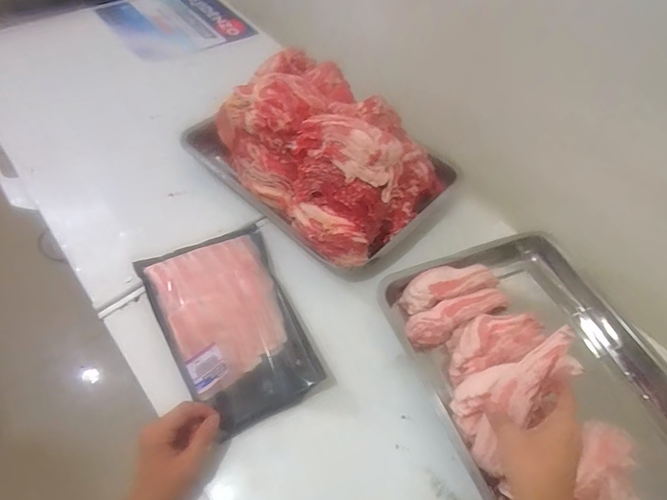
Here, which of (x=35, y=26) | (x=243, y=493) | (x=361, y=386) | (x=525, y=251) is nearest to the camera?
(x=243, y=493)

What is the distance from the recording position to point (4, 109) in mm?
1084

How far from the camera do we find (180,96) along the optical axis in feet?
3.711

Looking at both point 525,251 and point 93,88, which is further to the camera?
point 93,88

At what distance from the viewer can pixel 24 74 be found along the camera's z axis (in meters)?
1.035

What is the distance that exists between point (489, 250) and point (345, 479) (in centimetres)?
40.7

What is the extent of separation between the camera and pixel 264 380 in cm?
56.0

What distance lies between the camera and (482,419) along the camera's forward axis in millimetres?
526

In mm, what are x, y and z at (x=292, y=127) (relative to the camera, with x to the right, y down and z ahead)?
(-66, -195, 668)

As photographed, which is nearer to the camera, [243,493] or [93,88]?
[243,493]

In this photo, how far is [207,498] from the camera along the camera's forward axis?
1.656 feet

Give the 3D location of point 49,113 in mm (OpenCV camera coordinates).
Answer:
(-747, -358, 1108)

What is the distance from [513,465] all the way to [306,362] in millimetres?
279

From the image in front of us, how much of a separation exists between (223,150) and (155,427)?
51.7 cm

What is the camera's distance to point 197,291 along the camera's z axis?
0.613 meters

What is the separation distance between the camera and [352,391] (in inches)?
23.03

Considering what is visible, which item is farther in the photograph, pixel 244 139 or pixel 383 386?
pixel 244 139

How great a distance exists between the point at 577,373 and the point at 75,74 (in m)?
1.267

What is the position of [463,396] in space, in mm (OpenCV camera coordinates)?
(166, 188, 539)

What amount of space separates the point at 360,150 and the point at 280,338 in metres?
0.288

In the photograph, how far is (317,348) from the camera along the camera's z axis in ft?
2.023

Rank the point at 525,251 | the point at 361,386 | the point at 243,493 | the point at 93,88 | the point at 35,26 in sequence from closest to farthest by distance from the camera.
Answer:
the point at 243,493 → the point at 361,386 → the point at 525,251 → the point at 35,26 → the point at 93,88

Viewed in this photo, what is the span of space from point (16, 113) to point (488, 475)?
52.75 inches
